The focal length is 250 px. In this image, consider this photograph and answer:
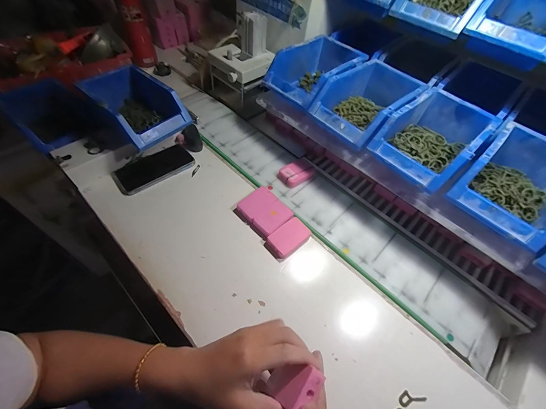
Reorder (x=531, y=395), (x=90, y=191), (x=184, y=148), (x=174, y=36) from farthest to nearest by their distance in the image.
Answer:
1. (x=174, y=36)
2. (x=184, y=148)
3. (x=90, y=191)
4. (x=531, y=395)

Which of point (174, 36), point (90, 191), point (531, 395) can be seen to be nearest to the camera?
point (531, 395)

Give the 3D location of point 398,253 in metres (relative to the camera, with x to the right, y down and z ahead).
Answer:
(0.222, 0.086, 0.449)

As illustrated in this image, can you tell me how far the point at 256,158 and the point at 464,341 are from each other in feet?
1.565

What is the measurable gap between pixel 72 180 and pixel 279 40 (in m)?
0.546

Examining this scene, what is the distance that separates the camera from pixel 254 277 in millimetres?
412

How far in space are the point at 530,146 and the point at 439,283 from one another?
257mm

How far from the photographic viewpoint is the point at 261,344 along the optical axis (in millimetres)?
269

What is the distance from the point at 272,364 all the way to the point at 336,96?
44.0 cm

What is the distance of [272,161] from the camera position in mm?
557

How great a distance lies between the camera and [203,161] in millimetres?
546

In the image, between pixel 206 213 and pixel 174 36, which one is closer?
pixel 206 213

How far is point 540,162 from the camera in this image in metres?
0.401

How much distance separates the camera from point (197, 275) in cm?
40.5

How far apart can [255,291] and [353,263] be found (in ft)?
0.573

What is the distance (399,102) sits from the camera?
411 mm

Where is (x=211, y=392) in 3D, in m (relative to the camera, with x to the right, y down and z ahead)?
(-0.060, 0.185, 0.249)

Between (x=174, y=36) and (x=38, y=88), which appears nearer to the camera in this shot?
(x=38, y=88)

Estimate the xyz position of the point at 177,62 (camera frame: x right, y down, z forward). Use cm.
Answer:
(-30.4, -45.4, 80.9)

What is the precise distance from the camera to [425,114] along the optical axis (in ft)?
1.568

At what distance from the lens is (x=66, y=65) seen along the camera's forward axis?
0.575 metres

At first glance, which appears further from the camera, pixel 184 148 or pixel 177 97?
pixel 184 148

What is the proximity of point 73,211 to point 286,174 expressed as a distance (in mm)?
533
